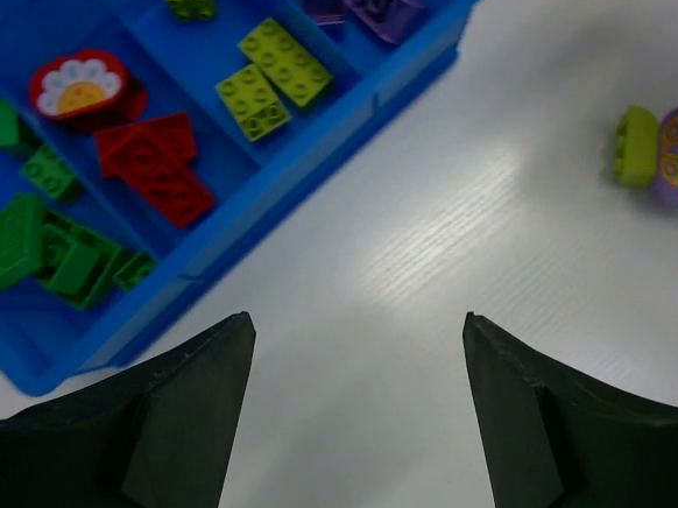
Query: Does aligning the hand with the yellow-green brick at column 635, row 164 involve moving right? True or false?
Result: True
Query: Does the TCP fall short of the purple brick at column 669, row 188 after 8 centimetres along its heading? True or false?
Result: True
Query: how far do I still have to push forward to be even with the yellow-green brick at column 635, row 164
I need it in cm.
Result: 16.8 centimetres
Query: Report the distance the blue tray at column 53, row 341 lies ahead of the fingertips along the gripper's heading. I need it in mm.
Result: 59 millimetres
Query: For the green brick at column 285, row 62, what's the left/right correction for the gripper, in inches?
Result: Left by 2.1 inches
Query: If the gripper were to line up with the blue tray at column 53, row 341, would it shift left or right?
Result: Left
